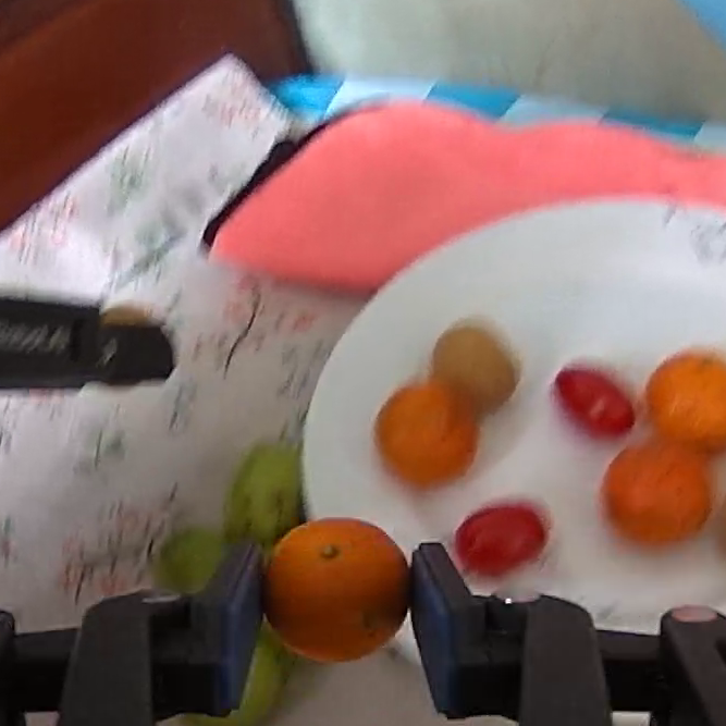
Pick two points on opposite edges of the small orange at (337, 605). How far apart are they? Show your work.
Actual size ≈ 2.4 cm
Edge pixels: (337, 519), (337, 662)
Apparent size = 662 - 519 = 143 px
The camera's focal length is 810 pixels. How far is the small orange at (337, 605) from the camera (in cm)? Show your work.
Depth = focal length * actual size / apparent size = 810 * 2.4 / 143 = 13.6 cm
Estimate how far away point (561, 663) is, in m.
0.079
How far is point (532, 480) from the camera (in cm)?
24.3
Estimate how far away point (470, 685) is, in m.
0.093
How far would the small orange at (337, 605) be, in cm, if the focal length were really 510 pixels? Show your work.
Depth = focal length * actual size / apparent size = 510 * 2.4 / 143 = 8.6 cm
